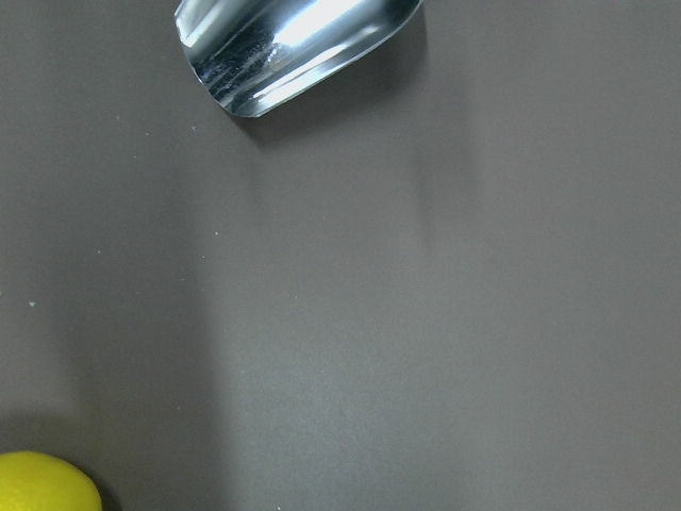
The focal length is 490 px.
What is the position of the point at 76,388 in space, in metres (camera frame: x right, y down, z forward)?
(-0.164, 0.083, 0.303)

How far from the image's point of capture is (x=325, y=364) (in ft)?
1.010

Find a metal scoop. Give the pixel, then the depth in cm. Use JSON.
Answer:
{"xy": [287, 43], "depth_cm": 26.7}

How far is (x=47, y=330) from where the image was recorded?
29.8cm

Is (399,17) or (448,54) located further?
(448,54)

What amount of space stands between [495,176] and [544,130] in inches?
1.58

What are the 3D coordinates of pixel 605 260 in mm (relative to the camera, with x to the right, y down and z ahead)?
(166, 4, 310)

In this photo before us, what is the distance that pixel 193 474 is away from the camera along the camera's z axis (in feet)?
1.022

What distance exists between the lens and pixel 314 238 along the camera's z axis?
0.299m

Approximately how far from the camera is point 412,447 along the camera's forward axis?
0.317 metres

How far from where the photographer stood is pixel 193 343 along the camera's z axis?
0.994ft

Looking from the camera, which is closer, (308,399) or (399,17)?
(399,17)

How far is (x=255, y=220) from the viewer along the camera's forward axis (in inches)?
11.67

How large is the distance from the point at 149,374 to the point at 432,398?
178mm

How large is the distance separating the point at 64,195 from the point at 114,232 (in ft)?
0.117

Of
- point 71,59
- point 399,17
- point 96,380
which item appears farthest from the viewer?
point 96,380

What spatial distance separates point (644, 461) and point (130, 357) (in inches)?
13.38

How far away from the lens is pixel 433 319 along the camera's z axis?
0.308 metres
